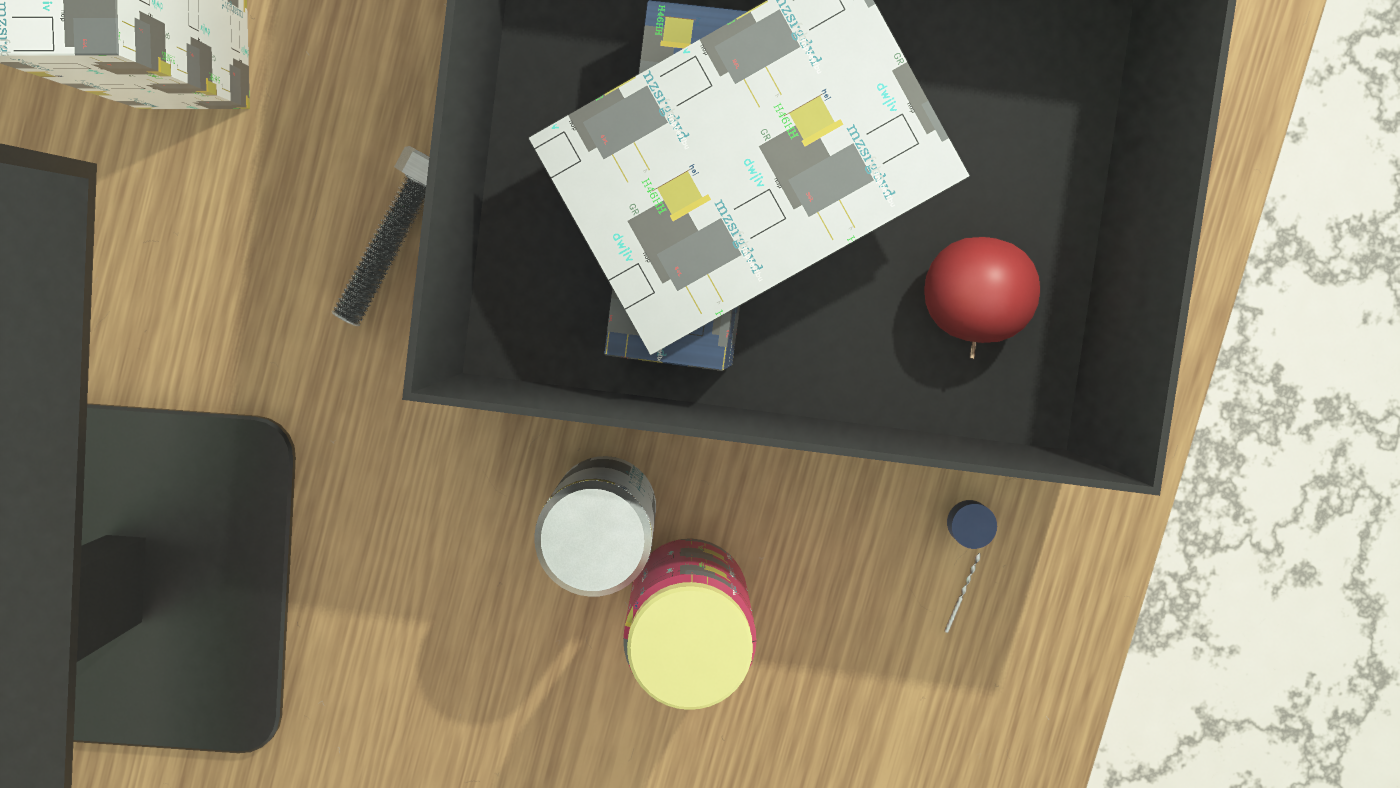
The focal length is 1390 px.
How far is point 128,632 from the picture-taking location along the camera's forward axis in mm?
892

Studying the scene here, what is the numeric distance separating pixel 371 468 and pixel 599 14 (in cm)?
32.4

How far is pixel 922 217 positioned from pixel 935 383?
10.6cm

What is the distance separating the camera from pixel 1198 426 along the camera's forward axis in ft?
5.57

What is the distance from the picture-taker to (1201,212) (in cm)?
71.9

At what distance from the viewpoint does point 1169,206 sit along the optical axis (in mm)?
760

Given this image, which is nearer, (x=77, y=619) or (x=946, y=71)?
(x=77, y=619)

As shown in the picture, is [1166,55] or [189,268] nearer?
[1166,55]

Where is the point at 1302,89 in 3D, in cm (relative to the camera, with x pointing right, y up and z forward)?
(72.4, 36.6, 166.8)

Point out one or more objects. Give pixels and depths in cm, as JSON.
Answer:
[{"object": "bolt", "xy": [386, 239], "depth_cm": 86.3}, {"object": "can", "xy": [597, 527], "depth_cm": 77.7}]

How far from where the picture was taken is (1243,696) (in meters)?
1.73

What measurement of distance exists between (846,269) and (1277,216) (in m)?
1.01

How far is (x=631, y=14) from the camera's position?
87.2 cm

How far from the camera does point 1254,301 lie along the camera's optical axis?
168.7 centimetres

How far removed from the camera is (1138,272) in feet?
2.62

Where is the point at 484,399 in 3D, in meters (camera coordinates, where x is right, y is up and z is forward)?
(-0.114, -0.003, 0.737)

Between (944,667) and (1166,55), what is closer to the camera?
(1166,55)

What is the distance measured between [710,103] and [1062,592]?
0.39 metres
